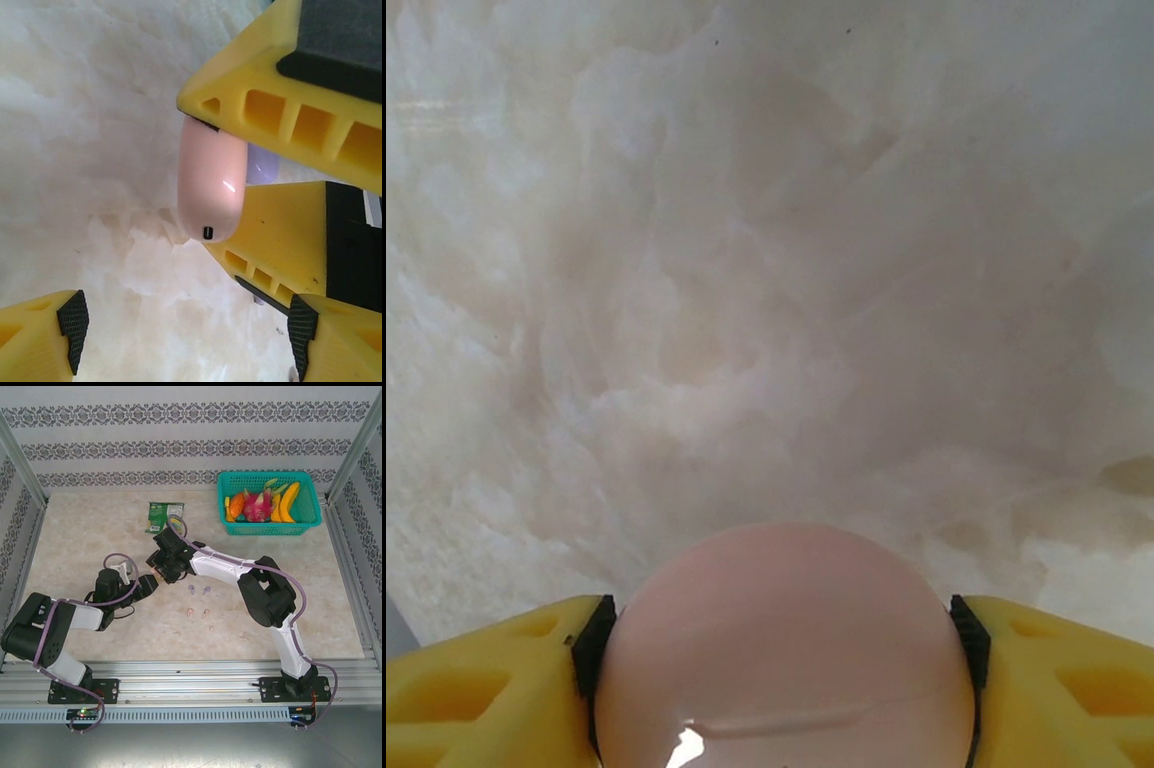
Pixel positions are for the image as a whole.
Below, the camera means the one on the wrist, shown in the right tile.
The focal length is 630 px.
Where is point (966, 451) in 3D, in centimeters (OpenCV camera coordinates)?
(3.7, 1.3, 11.8)

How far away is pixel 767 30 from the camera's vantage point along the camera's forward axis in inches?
4.33

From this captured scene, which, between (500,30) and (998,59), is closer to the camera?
(998,59)

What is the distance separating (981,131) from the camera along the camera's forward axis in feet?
0.311

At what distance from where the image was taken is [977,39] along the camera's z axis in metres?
0.091

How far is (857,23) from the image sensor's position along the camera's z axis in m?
0.100

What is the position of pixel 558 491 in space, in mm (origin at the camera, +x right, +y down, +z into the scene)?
(-76, 39, 225)

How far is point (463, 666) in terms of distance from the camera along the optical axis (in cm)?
7.1

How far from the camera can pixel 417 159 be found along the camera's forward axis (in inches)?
7.76

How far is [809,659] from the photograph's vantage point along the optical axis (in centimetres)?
7.1

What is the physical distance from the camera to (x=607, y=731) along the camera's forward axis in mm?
75

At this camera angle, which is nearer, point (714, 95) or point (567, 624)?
point (567, 624)

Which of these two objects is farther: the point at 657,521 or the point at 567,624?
the point at 657,521

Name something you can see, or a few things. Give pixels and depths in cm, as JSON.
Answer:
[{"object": "round pale pink charging case", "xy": [785, 657], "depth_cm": 7.1}]

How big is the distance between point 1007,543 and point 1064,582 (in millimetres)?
12

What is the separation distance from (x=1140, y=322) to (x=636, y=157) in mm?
106

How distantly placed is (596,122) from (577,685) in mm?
118

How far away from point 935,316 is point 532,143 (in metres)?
0.113
